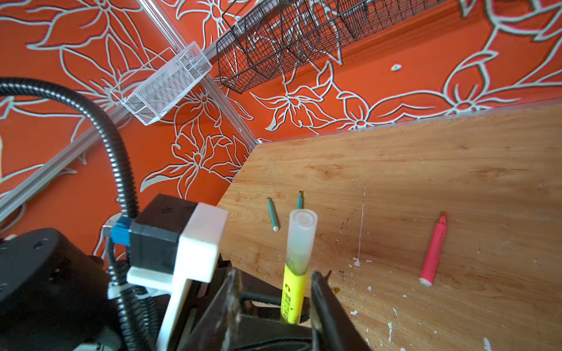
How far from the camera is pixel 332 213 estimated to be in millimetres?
464

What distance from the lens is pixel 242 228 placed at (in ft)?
2.001

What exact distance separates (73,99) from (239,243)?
525 mm

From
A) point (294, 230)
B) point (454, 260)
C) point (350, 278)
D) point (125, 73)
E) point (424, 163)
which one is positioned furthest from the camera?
point (125, 73)

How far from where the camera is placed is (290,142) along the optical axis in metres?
0.777

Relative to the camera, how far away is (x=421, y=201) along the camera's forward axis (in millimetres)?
375

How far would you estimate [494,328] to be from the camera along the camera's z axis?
0.782 feet

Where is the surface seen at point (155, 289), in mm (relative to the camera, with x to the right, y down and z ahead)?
(-74, 70, 122)

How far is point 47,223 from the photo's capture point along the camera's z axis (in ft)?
1.612

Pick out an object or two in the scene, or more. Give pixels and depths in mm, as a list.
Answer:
- pink pen (433, 250): 308 mm

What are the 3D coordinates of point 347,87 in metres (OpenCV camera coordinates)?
(0.206, -0.219, 0.559)

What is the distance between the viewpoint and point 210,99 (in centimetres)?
82.0

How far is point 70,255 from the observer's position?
132 mm

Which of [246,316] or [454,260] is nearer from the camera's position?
[246,316]

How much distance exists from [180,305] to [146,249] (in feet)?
0.133

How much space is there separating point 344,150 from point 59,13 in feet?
2.744

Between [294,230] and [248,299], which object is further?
[248,299]
